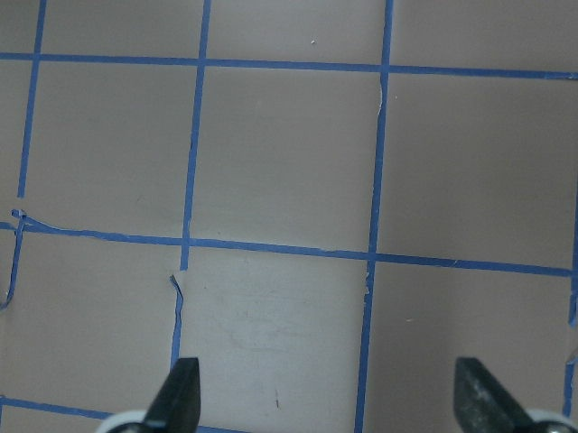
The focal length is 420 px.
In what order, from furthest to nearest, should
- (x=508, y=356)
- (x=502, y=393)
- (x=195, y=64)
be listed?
(x=195, y=64) > (x=508, y=356) > (x=502, y=393)

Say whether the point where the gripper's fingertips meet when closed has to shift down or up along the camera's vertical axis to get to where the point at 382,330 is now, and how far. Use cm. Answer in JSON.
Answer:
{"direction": "down", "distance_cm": 8.5}

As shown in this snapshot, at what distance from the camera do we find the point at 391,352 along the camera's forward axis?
1.697ft

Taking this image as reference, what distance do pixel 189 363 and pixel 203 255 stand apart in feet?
1.364

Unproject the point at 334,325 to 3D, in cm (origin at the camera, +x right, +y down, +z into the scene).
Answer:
(5.2, 13.8, 52.6)

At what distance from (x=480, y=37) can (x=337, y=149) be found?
8.92 inches

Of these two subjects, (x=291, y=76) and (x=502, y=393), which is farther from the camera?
(x=291, y=76)

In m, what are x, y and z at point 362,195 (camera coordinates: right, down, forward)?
(0.088, -0.026, 0.529)

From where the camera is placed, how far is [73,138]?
57.2 centimetres

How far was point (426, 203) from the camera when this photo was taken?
1.708 feet

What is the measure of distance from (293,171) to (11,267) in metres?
0.410

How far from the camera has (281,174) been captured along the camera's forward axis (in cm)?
54.1

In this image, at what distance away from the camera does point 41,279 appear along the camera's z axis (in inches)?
22.35

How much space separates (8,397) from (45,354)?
0.262 feet

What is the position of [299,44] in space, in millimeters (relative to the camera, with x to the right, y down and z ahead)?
(8, -224, 546)

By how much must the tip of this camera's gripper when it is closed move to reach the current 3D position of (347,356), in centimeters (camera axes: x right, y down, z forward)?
(5.6, 11.8, 36.2)

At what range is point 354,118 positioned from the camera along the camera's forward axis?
53.4 centimetres

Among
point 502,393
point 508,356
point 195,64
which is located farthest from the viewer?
point 195,64

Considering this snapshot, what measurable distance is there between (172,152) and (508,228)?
1.437 feet

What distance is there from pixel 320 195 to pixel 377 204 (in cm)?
7.3

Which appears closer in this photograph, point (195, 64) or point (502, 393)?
point (502, 393)

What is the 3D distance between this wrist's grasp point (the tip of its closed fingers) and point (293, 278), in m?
0.374

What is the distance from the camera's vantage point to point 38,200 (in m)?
0.573

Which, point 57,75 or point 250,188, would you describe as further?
point 57,75

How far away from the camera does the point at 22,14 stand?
589 mm

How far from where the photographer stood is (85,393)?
55.4cm

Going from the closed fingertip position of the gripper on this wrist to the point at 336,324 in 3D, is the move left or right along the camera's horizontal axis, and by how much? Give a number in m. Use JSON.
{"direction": "right", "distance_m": 0.043}
